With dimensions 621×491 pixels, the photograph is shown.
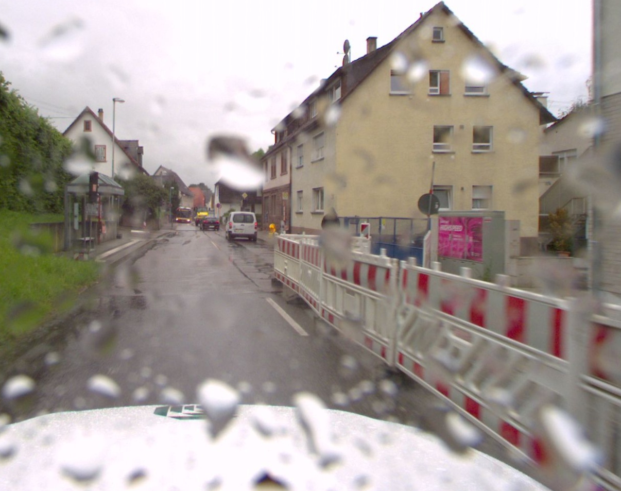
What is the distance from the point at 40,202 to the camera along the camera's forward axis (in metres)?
19.8

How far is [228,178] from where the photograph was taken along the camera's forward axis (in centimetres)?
7405

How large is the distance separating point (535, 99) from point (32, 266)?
25.2 meters

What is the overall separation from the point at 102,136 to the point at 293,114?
65.3ft

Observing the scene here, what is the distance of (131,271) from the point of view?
1303 cm

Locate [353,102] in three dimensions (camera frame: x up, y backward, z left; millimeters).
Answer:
(6856, -25041, -1798)

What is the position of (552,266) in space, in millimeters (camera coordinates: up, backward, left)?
(-399, -12718, -5058)

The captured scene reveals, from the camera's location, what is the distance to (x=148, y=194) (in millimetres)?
43591

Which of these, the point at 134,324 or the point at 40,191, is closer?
the point at 134,324

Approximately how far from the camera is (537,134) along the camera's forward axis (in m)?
27.4

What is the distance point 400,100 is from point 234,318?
2063 centimetres

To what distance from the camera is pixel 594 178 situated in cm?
900

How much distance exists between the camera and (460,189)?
26620 millimetres

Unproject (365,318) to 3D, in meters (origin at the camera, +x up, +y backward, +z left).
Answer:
(-0.74, -5.54, -0.49)

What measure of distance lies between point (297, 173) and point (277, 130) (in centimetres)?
1298

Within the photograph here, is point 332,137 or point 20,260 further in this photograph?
point 332,137

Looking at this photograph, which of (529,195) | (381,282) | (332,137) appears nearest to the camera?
(381,282)

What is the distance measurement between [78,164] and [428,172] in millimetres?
17662

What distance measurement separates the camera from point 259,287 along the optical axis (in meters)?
10.7

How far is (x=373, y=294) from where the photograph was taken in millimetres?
5397

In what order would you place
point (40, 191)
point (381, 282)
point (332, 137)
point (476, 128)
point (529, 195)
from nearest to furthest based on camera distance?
point (381, 282), point (40, 191), point (332, 137), point (529, 195), point (476, 128)

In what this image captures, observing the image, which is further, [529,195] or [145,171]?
[145,171]

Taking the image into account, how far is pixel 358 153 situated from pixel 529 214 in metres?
8.84
